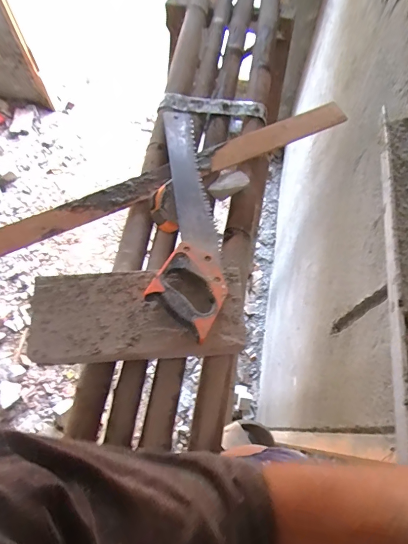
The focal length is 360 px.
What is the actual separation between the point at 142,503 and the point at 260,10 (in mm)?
1117

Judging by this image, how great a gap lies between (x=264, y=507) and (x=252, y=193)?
1.872 feet

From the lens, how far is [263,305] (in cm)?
235.3

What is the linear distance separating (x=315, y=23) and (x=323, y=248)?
1736mm

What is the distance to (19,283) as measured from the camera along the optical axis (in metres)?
2.524

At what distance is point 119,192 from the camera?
716mm

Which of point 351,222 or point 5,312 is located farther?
point 5,312

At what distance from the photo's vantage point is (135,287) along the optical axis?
1.904ft

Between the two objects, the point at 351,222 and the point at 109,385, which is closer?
the point at 109,385

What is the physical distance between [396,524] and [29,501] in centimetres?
19.9

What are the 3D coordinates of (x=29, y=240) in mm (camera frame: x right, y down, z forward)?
(-337, -61, 686)

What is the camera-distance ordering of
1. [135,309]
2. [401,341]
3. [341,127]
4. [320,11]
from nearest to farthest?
[401,341]
[135,309]
[341,127]
[320,11]

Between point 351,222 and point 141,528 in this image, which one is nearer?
point 141,528

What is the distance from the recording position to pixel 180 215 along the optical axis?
2.069ft

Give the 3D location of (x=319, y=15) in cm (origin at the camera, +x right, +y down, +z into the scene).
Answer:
(68.6, -152.6, 211.6)

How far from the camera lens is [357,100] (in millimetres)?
1112

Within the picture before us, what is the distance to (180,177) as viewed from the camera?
2.294 feet

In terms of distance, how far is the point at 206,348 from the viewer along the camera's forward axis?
551mm

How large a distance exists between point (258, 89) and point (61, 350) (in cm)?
73.6

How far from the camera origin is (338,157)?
4.075 ft

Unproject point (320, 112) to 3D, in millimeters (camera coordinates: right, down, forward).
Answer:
(252, -345, 771)

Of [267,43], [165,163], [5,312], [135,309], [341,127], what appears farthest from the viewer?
[5,312]

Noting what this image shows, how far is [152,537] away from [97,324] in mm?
393
